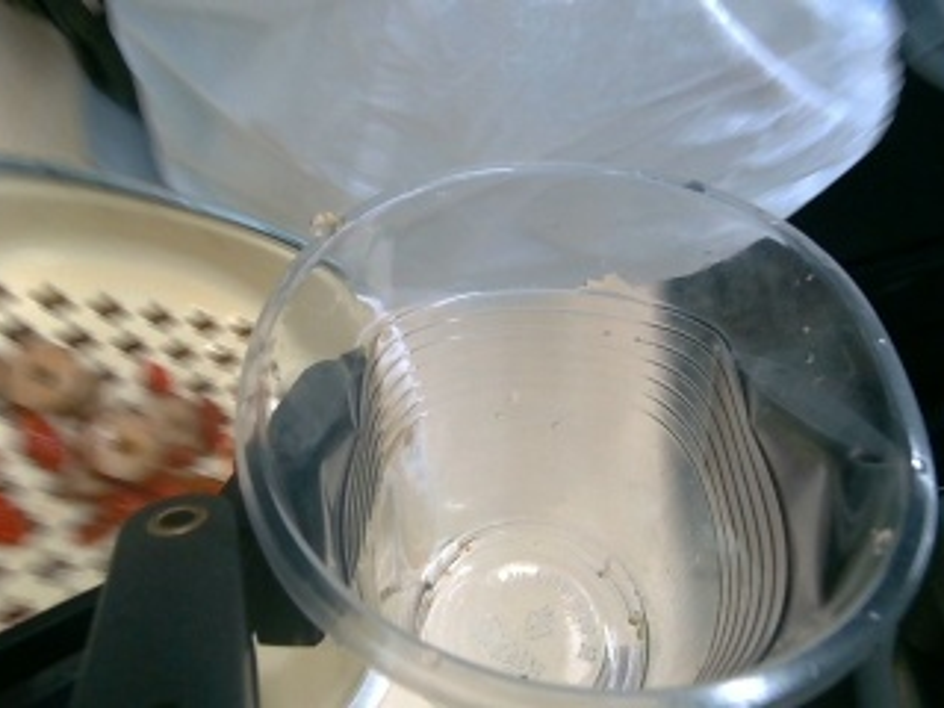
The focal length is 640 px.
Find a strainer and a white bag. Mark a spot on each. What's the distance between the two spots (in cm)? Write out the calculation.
Strainer: at (10, 443), depth ≈ 14.9 cm
White bag: at (497, 89), depth ≈ 15.6 cm
Offset in the image plane ≈ 14.3 cm
Depth offset = 15.6 - 14.9 = 0.7 cm
Distance = sqrt(offset in the image plane^2 + depth offset^2) = sqrt(14.3^2 + 0.7^2) = 14.3 cm
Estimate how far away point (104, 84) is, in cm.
25.8
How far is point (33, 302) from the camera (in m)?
0.158
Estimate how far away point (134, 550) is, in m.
0.063
